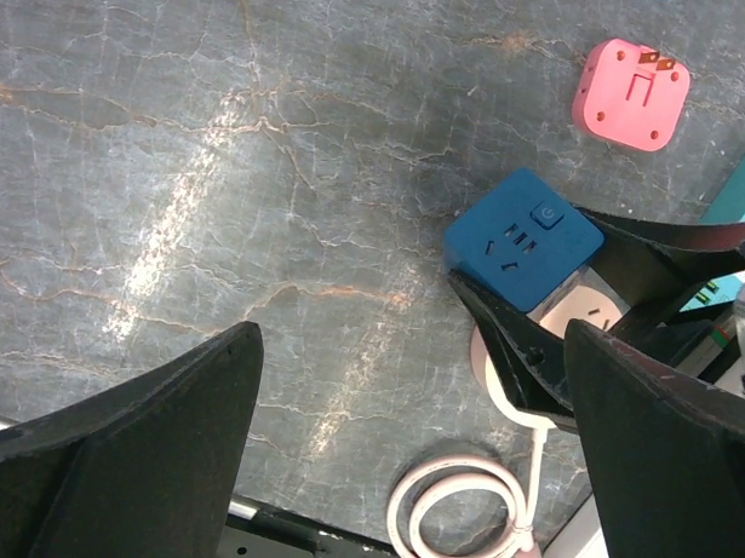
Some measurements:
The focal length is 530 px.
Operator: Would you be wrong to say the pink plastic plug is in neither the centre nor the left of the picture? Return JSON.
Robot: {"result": "no"}
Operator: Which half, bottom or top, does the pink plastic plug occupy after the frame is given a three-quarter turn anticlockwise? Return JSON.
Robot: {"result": "bottom"}
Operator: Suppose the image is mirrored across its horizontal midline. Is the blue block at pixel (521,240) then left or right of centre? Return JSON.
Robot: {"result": "right"}
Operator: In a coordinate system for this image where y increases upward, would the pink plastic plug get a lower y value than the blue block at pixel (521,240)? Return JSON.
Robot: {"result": "no"}
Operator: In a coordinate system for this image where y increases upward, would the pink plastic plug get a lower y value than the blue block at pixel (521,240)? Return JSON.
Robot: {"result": "no"}
